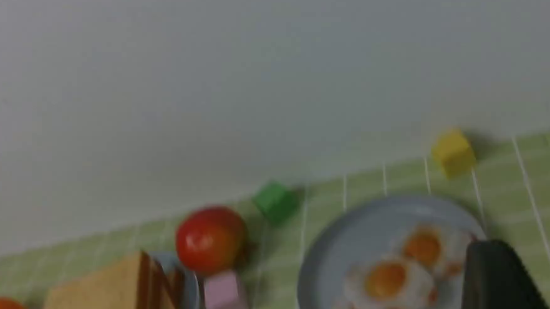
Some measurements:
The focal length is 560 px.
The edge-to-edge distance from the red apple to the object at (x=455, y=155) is 7 in.
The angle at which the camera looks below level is 38 deg.
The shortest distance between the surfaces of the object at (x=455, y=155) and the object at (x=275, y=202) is 6 in.
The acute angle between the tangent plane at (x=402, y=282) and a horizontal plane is 2 deg.
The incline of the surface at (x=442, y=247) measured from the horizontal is 4 deg.
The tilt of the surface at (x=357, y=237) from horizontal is 8 deg.
